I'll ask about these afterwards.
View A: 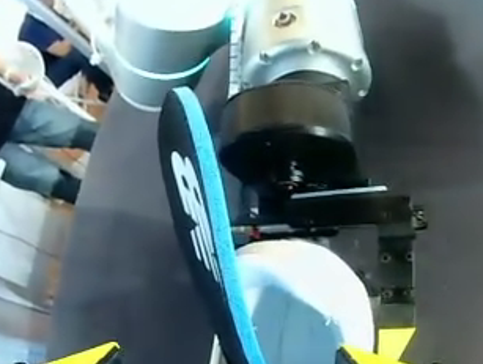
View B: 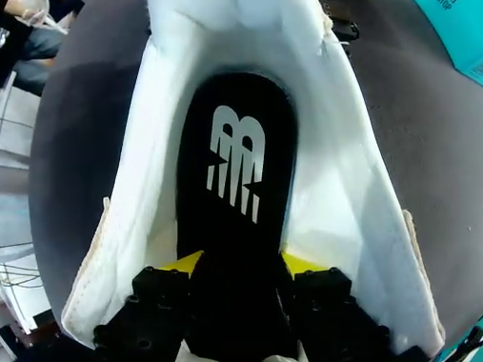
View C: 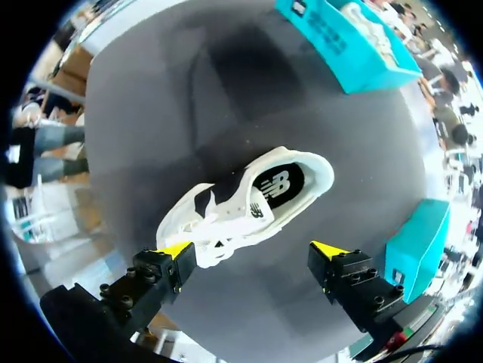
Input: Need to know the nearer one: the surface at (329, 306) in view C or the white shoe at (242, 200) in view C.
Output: white shoe at (242, 200) in view C
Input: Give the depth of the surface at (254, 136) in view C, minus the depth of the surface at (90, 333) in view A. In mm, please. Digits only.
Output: -46
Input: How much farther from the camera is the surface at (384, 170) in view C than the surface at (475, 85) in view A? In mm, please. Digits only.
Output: 58
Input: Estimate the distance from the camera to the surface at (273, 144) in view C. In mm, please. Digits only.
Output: 270
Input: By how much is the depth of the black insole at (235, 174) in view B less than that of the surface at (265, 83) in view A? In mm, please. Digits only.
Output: 125
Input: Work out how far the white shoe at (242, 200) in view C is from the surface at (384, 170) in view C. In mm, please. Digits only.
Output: 369
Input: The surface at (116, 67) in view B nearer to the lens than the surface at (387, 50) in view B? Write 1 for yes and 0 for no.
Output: 0
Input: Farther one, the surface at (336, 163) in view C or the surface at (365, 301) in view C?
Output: surface at (336, 163) in view C
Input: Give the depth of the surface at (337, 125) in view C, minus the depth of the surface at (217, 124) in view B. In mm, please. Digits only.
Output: 176
